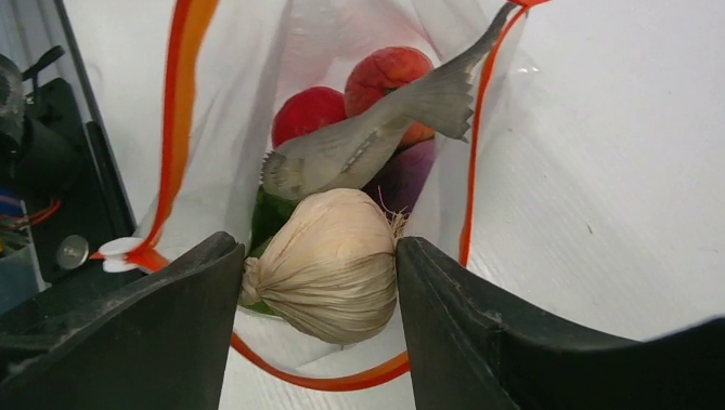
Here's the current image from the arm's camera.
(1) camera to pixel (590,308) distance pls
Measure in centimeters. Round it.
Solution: 32 cm.
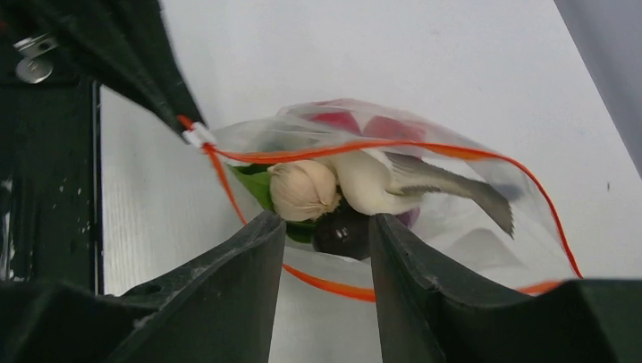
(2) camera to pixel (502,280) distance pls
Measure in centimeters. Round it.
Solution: 44 cm.
